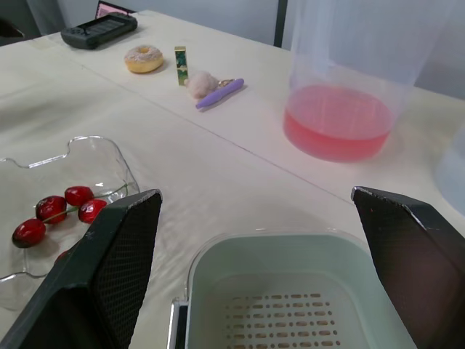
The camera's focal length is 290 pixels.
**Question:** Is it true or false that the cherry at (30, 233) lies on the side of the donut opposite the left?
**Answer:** false

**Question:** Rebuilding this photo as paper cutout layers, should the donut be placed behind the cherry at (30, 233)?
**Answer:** yes

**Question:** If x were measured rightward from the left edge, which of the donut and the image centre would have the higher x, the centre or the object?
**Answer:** the centre

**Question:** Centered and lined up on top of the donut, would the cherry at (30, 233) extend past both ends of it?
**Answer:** no

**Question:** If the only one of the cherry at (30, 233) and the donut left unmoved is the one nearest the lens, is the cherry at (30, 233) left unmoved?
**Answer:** yes

